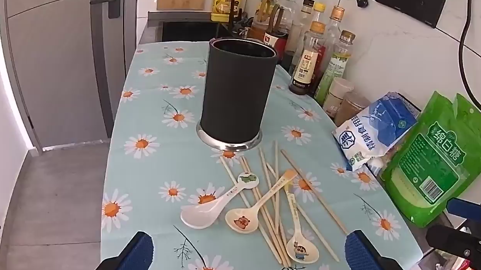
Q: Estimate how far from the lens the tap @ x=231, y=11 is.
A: Around 1.015 meters.
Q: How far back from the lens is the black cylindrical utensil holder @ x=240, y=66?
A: 0.305 meters.
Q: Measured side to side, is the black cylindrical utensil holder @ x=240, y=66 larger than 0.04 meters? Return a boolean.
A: true
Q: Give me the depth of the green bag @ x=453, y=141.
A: Close to 0.288 meters.
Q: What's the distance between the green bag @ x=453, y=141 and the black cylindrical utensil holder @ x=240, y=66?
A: Around 0.360 meters, point to point.
